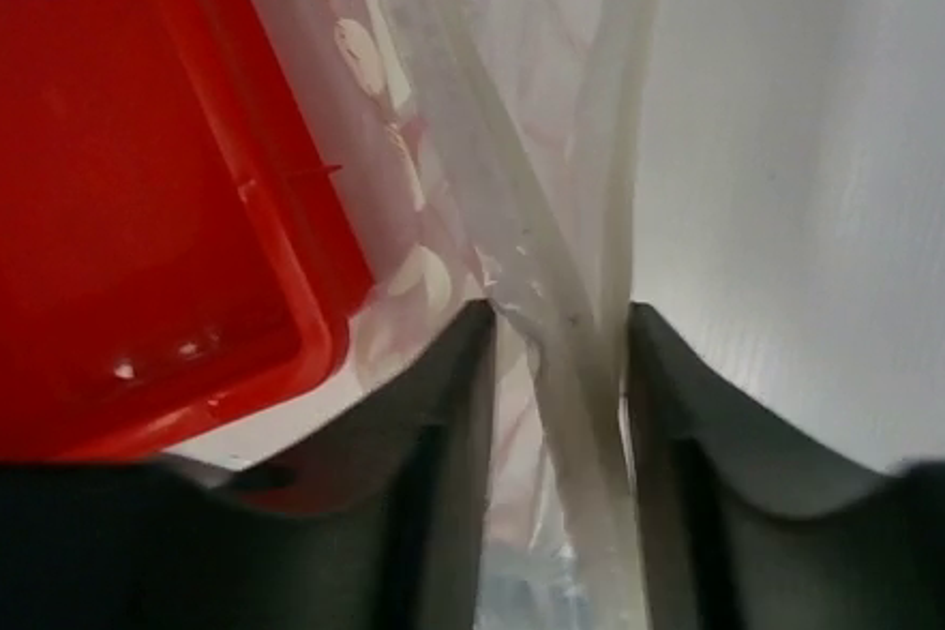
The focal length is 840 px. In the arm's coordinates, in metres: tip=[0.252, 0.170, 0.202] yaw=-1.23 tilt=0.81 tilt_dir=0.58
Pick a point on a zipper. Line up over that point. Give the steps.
Zipper: pixel (633, 76)
Where the gripper would land: (678, 217)
Error right in the image: about -0.018 m
Error up in the image: about 0.055 m
Image right, in the arm's axes = (cos(yaw), sin(yaw)) = (cos(-1.23), sin(-1.23)) = (0.334, -0.942)
Image up, in the arm's axes = (-sin(yaw), cos(yaw)) = (0.942, 0.334)
Move = error right * image right + error up * image up = -0.018 * (0.334, -0.942) + 0.055 * (0.942, 0.334) = (0.046, 0.035) m
New position = tip + move = (0.252, 0.170) + (0.046, 0.035) = (0.298, 0.205) m
Distance to move = sqrt(0.046^2 + 0.035^2) = 0.058 m
Already lined up (within 0.02 m)? 0.058 >= 0.02, so no
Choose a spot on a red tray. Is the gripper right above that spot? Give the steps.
Red tray: pixel (67, 204)
Where the gripper would land: (678, 217)
Error right in the image: about -0.283 m
Error up in the image: about 0.001 m
Image right, in the arm's axes = (cos(yaw), sin(yaw)) = (cos(-1.23), sin(-1.23)) = (0.334, -0.942)
Image up, in the arm's axes = (-sin(yaw), cos(yaw)) = (0.942, 0.334)
Move = error right * image right + error up * image up = -0.283 * (0.334, -0.942) + 0.001 * (0.942, 0.334) = (-0.094, 0.267) m
New position = tip + move = (0.252, 0.170) + (-0.094, 0.267) = (0.158, 0.437) m
Distance to move = sqrt((-0.094)^2 + 0.267^2) = 0.283 m
Lined up (within 0.02 m)? 0.283 >= 0.02, so no
